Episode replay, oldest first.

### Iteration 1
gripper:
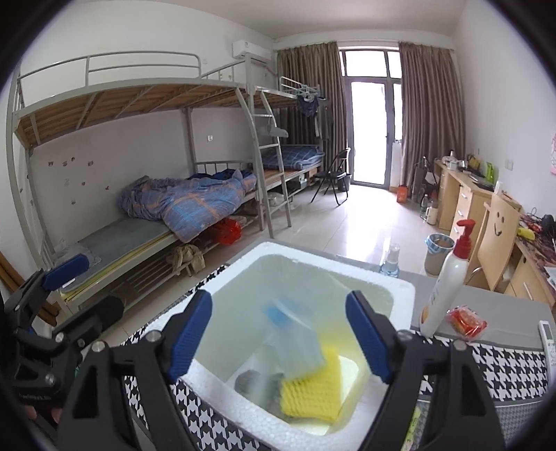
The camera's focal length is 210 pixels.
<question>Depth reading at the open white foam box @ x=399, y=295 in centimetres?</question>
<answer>approximately 16 centimetres</answer>
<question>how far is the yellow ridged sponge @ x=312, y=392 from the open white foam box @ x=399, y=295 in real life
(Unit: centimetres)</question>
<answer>approximately 12 centimetres</answer>
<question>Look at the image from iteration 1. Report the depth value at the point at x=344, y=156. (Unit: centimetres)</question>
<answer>approximately 258 centimetres</answer>
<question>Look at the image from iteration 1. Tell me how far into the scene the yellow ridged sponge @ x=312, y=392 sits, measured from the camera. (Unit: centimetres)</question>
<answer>approximately 16 centimetres</answer>

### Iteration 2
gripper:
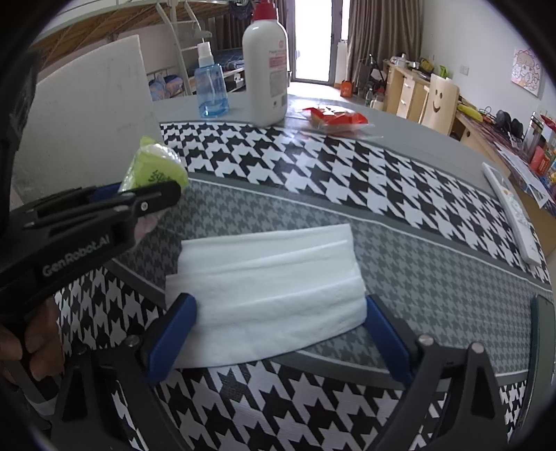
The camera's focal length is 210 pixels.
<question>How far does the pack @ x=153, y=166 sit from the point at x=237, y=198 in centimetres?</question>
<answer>approximately 7 centimetres</answer>

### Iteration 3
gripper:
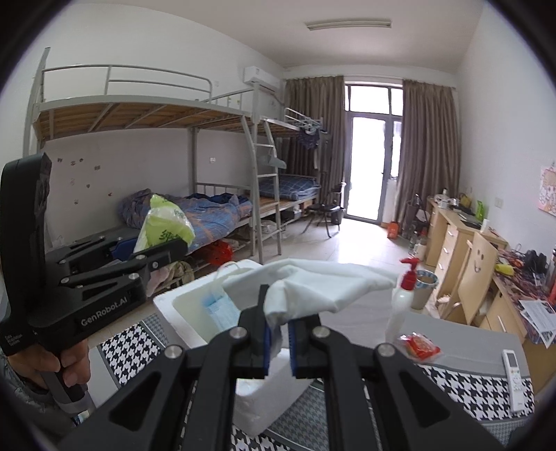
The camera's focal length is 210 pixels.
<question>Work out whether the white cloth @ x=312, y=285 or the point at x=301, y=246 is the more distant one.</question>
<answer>the point at x=301, y=246</answer>
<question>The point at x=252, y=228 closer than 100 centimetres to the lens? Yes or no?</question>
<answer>no</answer>
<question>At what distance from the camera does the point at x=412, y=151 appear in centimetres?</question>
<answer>approximately 277 centimetres</answer>
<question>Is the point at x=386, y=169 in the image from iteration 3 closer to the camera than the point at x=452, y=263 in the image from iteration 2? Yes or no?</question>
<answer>no</answer>

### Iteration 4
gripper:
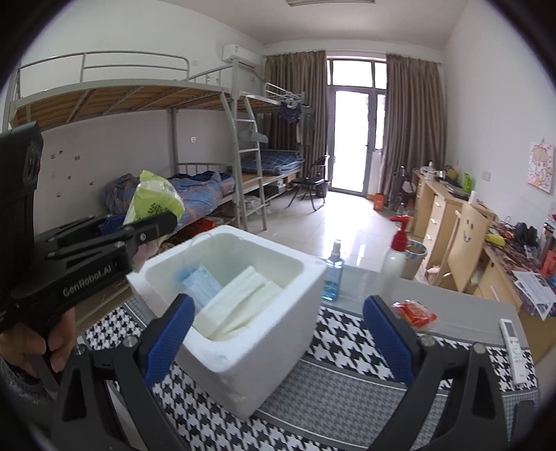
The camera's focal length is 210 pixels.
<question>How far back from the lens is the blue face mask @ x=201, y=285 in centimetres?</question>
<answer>approximately 25 centimetres</answer>
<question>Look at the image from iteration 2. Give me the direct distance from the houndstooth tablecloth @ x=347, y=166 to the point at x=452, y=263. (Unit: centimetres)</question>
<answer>approximately 13 centimetres</answer>
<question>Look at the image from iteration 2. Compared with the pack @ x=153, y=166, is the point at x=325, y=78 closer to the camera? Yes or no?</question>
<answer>no</answer>
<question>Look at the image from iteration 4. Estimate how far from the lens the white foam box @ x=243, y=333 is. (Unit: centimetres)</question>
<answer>approximately 15 centimetres</answer>
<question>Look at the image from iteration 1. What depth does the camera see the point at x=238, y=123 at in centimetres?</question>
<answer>approximately 289 centimetres</answer>
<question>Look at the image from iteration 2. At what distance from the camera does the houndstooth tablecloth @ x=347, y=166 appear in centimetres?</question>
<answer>approximately 19 centimetres</answer>
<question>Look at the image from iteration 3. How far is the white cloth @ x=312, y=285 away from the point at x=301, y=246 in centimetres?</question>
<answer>approximately 253 centimetres</answer>
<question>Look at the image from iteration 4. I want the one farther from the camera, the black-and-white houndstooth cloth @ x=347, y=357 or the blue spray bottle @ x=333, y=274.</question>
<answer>the blue spray bottle</answer>
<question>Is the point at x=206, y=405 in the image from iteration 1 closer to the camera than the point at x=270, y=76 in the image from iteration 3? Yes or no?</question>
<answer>yes</answer>
